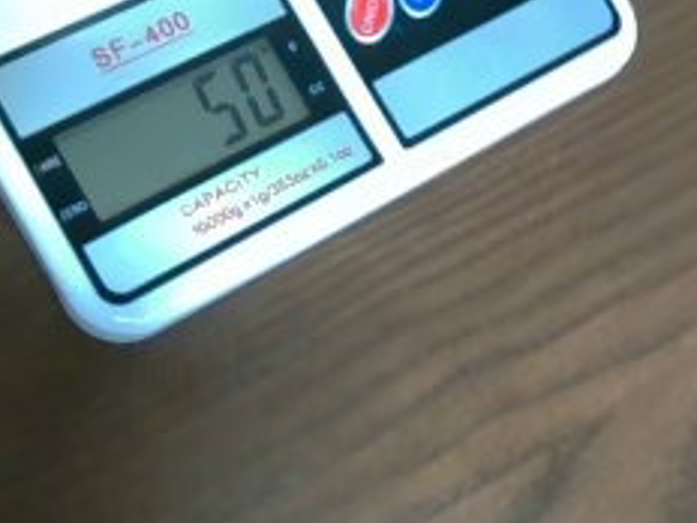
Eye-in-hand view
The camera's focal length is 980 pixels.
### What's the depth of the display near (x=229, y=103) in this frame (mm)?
204

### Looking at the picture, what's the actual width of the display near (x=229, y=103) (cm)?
2.1

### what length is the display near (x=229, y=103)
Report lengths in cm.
5.0

